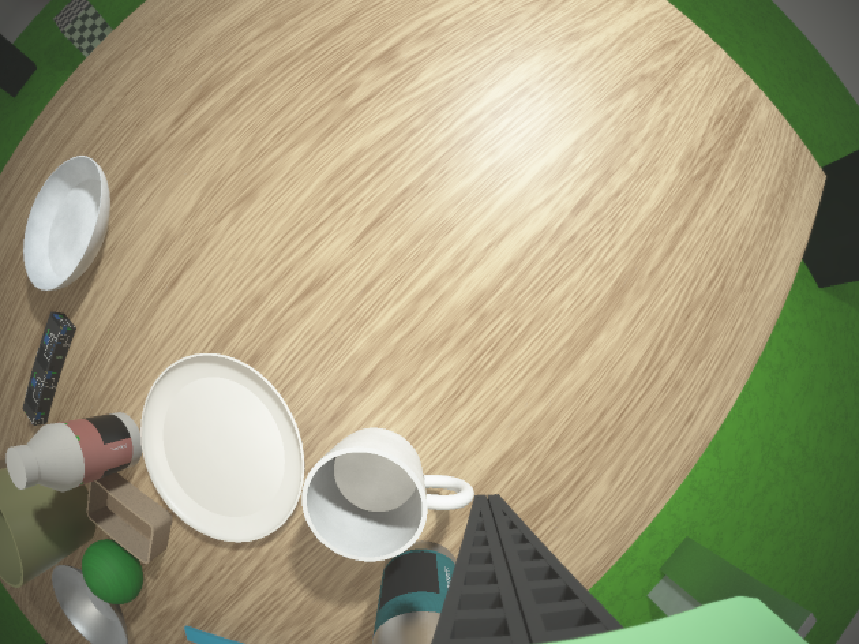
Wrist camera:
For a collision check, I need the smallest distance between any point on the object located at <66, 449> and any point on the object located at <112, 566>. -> 3 in.
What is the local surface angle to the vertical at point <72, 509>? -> 4°.
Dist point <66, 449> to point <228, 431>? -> 5 in.
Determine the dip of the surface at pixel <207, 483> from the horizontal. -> 0°.
